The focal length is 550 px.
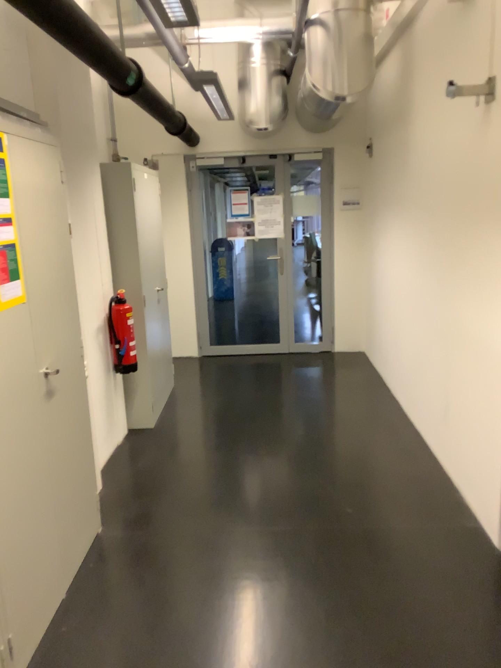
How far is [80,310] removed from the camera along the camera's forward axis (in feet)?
10.8

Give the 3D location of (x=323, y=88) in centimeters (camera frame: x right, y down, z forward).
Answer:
(51, -163, 379)

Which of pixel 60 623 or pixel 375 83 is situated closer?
pixel 60 623

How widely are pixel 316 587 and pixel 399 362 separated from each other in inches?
90.2

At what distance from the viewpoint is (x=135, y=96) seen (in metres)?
2.86

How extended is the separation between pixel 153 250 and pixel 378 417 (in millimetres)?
2059

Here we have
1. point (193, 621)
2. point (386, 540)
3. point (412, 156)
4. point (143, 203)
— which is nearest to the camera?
point (193, 621)

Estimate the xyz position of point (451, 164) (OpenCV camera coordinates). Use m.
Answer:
(1.07, -0.86, 2.92)

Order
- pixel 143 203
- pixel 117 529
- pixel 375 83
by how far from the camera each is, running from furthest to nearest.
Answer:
pixel 375 83, pixel 143 203, pixel 117 529

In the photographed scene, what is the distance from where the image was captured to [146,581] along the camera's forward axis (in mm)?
2375

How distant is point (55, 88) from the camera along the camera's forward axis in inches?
108

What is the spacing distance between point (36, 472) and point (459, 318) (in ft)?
7.06

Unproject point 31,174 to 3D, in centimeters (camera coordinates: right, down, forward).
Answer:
(-82, -57, 208)

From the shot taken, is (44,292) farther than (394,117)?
No

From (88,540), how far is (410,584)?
4.89 ft

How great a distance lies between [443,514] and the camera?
279cm

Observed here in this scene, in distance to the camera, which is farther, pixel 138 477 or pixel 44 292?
pixel 138 477

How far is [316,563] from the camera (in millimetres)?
2447

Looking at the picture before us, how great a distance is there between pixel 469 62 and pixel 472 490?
2100 mm

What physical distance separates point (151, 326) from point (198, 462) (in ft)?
3.51

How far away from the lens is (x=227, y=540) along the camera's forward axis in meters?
2.65

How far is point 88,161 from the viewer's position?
11.6 ft

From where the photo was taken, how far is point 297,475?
10.7 ft
